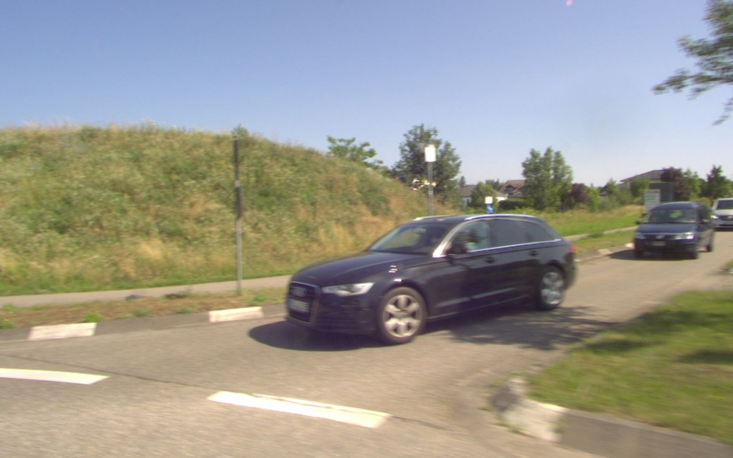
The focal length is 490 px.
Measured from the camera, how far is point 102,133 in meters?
18.8

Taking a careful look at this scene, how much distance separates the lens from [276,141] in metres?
21.1

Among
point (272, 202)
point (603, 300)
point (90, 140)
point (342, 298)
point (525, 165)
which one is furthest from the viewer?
point (525, 165)

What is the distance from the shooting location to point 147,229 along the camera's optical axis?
14.5 m

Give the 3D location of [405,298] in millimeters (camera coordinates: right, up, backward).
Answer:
(464, -783, -5702)

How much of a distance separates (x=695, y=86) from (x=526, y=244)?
9.82 ft

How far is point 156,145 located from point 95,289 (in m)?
8.37

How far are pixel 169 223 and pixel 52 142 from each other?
18.3ft

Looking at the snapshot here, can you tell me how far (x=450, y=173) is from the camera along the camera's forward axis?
1317 inches

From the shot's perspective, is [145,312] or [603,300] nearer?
[145,312]

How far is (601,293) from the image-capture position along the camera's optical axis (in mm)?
8765

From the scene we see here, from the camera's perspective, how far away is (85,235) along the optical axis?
1398 cm

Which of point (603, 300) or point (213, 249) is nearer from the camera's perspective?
point (603, 300)

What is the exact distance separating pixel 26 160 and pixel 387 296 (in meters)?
17.4

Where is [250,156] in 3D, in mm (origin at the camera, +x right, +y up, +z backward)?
(-4449, 2692, -19068)

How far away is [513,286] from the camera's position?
683 cm

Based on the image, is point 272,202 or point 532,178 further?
point 532,178

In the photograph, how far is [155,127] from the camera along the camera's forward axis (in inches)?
759

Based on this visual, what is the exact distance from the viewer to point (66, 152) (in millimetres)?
17259

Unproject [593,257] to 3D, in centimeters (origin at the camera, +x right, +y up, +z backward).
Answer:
(720, -87, -1523)

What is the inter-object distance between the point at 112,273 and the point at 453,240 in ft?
30.4

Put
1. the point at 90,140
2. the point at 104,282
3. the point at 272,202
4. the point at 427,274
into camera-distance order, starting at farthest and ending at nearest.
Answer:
the point at 90,140 → the point at 272,202 → the point at 104,282 → the point at 427,274

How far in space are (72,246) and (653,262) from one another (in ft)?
51.9
